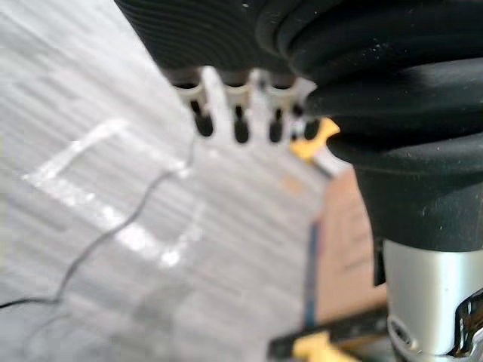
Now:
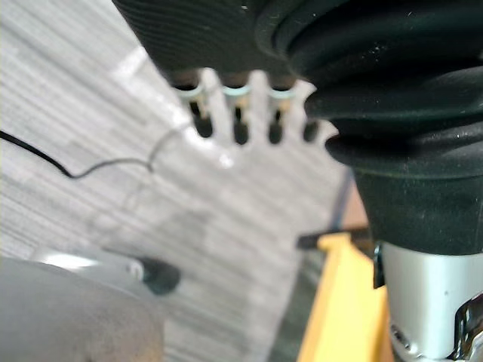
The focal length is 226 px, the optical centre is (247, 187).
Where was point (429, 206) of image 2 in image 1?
on the gripper
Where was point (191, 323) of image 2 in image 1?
out of view
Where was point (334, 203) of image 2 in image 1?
[305, 287]
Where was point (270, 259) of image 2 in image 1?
out of view
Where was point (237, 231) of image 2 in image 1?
[189, 353]
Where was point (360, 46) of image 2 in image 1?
on the gripper
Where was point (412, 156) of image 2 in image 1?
on the gripper
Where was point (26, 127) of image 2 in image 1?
out of view
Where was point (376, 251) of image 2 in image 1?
on the gripper
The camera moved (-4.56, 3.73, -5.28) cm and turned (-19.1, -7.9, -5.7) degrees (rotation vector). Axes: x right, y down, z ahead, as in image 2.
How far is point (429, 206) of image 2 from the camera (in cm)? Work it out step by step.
Match in image 1: it moves with the camera, so can't triangulate
Depth by eye ≈ 5.4 cm
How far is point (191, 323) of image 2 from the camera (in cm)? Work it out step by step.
Match in image 1: out of view, so can't triangulate
Depth by eye ≈ 51.6 cm
